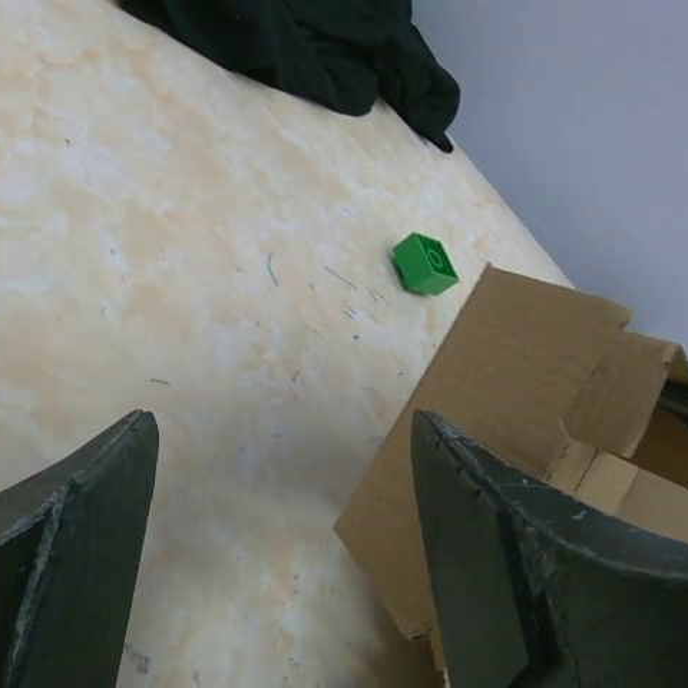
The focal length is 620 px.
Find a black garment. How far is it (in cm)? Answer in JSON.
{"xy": [336, 50], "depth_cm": 47.8}
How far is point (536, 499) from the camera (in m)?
0.089
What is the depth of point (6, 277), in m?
0.203
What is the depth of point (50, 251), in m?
0.220
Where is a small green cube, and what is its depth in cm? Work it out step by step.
Position in the image: (420, 258)
Endpoints: (408, 236), (437, 294)
Size in the image = √((437 − 408)² + (294 − 236)²) = 65 px
Real size ≈ 4.1 cm
Depth = focal length × real size / size in the image = 620 × 4.1 / 65 = 39.1 cm
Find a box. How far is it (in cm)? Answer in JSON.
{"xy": [542, 379], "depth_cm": 15.7}
